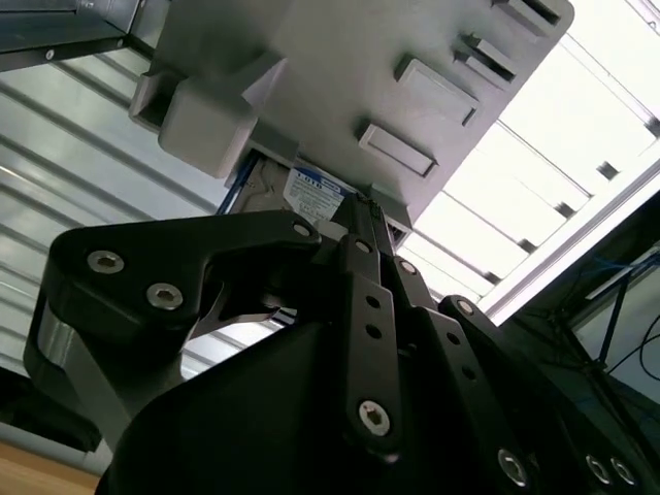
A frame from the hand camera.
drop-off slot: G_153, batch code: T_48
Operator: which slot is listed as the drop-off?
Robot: the drop-off slot is G_153.
Operator: Which is farther away in this picture, the point at x=197, y=28 or the point at x=37, y=121? Return JSON.
Robot: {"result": "point at x=37, y=121"}
Operator: Between the label seen at x=314, y=191 and the point at x=509, y=171, what's the distance, in centimetres? Return JSON.
Robot: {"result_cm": 15.3}
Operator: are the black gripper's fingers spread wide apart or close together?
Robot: the fingers are close together.
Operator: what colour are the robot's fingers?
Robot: they're black.
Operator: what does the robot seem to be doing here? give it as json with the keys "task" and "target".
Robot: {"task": "handling a part at a grey plastic fixture", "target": "a metallic part with a white and blue printed sticker"}
